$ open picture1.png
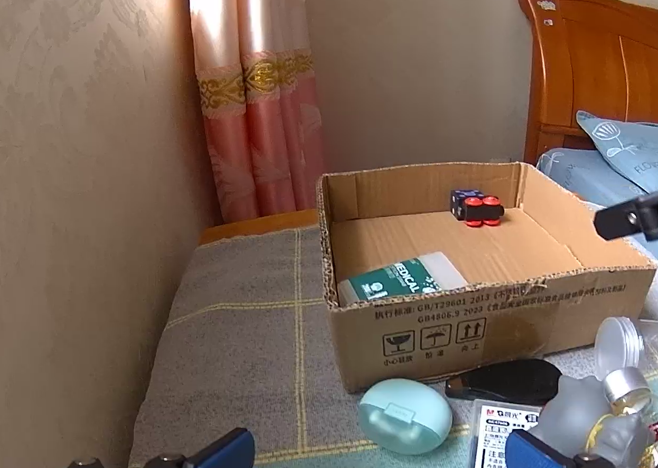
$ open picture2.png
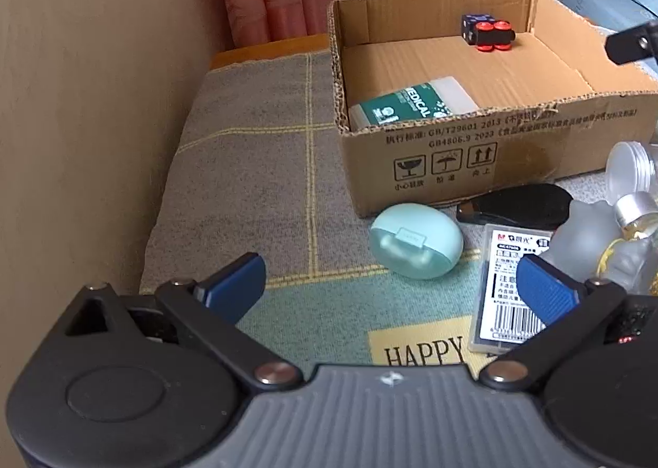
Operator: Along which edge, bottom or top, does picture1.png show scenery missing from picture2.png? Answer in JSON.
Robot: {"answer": "top"}
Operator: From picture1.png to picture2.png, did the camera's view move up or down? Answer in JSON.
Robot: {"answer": "down"}
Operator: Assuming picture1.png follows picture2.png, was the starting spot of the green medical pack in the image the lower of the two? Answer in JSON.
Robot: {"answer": "no"}
